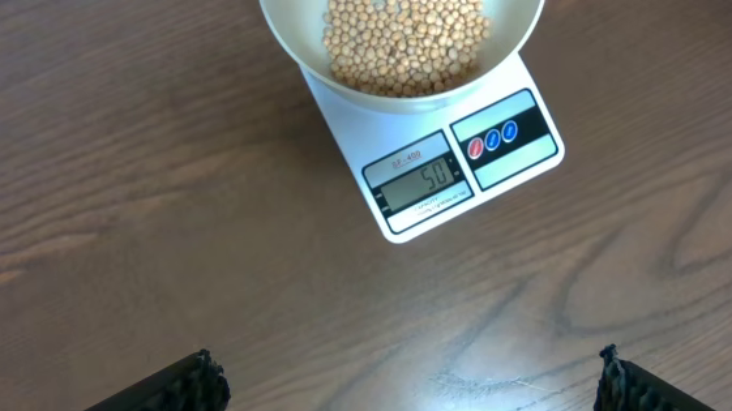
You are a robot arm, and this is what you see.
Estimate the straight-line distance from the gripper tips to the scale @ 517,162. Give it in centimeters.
About 25.1 cm.
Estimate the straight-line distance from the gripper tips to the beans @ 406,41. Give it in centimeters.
About 25.8 cm.
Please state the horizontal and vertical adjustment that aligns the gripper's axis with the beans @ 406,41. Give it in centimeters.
Left 0.7 cm, up 6.4 cm.
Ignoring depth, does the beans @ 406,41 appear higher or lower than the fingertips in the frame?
Higher.
